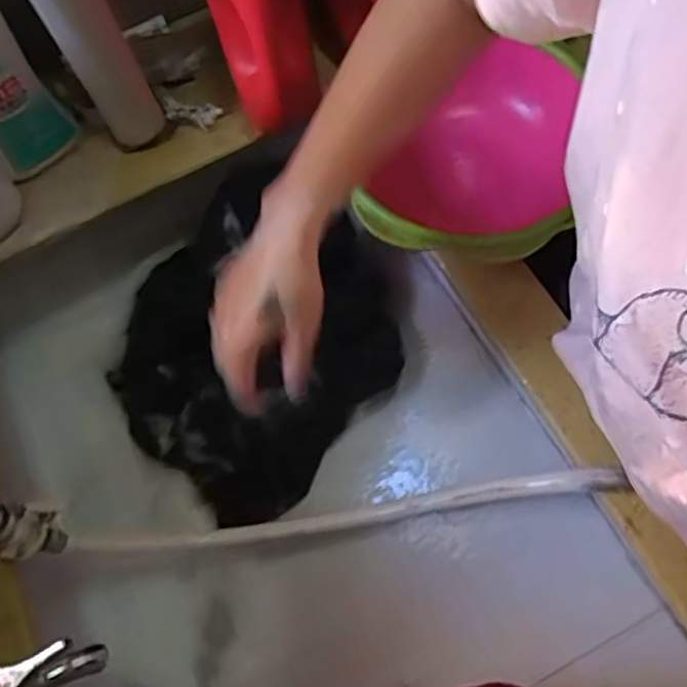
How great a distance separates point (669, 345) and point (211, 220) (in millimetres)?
588

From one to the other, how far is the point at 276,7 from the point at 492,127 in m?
0.232

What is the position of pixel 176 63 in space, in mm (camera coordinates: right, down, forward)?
(-188, -319, 741)

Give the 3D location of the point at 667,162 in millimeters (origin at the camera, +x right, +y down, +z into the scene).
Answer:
(135, -76, 266)

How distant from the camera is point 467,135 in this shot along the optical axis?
642 mm

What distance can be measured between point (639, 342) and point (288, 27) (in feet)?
1.507

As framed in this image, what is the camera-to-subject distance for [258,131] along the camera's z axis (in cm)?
71.1

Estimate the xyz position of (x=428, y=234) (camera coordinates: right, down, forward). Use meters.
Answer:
(0.073, -0.094, 0.559)

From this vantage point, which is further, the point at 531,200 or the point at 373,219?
the point at 531,200

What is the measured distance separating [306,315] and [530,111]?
0.340m

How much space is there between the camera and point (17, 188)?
698mm

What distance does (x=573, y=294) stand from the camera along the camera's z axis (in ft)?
1.727

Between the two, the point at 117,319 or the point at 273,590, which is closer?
the point at 273,590

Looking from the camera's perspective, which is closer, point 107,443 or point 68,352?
point 107,443

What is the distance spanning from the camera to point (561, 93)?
59.7 centimetres

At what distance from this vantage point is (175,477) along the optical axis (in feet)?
2.522

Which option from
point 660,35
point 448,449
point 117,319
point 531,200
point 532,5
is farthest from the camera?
point 117,319

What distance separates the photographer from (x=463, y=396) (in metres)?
0.761

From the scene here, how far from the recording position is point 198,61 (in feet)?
2.457

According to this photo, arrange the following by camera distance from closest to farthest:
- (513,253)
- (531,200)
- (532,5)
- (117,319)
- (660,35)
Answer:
1. (660,35)
2. (532,5)
3. (513,253)
4. (531,200)
5. (117,319)

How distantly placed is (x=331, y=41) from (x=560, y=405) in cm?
42.8

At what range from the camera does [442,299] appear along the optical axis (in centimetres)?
72.6

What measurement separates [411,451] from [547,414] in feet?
0.723
